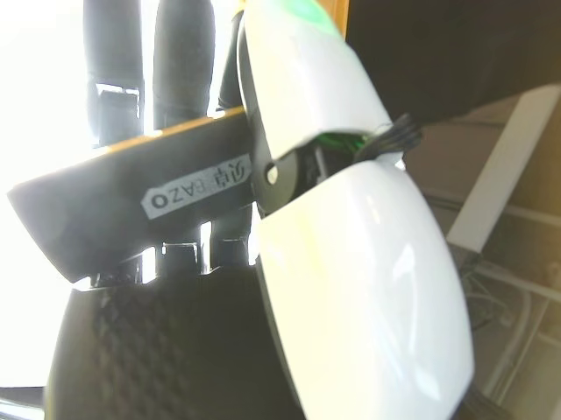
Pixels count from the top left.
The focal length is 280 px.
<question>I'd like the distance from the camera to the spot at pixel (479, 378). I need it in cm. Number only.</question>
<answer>141</answer>
